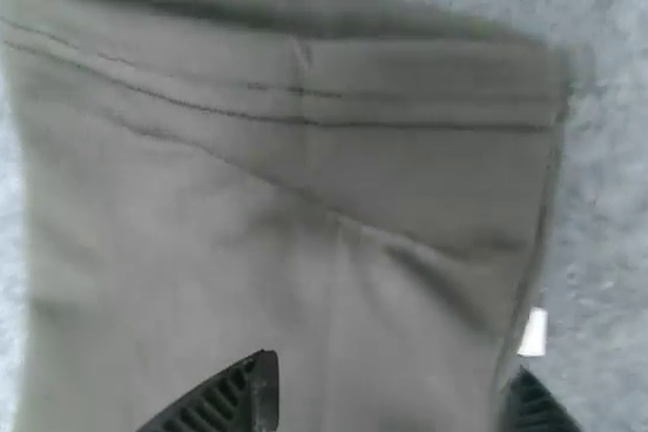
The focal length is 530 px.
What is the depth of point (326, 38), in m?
0.150
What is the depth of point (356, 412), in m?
0.163
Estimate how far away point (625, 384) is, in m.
0.162
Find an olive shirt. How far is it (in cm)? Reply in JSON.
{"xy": [282, 235], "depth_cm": 15.9}
